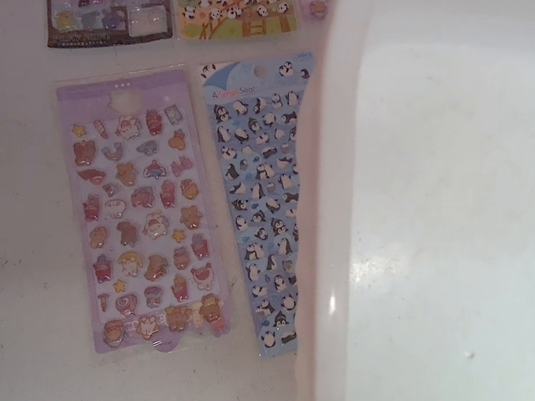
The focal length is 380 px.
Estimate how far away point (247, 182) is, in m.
0.302
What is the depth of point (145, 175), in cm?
29.2
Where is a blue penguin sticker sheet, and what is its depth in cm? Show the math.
Location: (253, 91)
Edges: (256, 60), (293, 351)
Size in pixels = sqrt((293 - 256)^2 + (351 - 60)^2) = 293 px
True size ≈ 22.3 cm
Distance = focal length * true size / size in pixels = 380 * 22.3 / 293 = 28.9 cm
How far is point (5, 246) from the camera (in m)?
0.271
